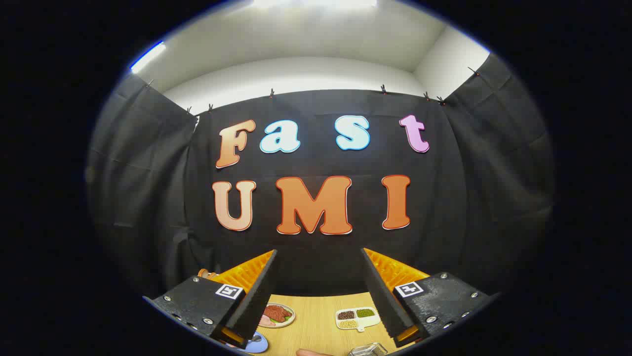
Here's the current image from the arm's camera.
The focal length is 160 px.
[INFO] range to the spot at pixel 371,109: 83 cm
[INFO] range to the spot at pixel 254,211: 76 cm
[INFO] range to the spot at pixel 348,117: 82 cm
[INFO] range to the spot at pixel 265,189: 77 cm
[INFO] range to the spot at pixel 395,73: 104 cm
[INFO] range to the spot at pixel 356,302: 52 cm
[INFO] camera-to-spot at pixel 217,95 distance: 98 cm
[INFO] line length the spot at pixel 395,73 to the spot at pixel 348,117: 98 cm
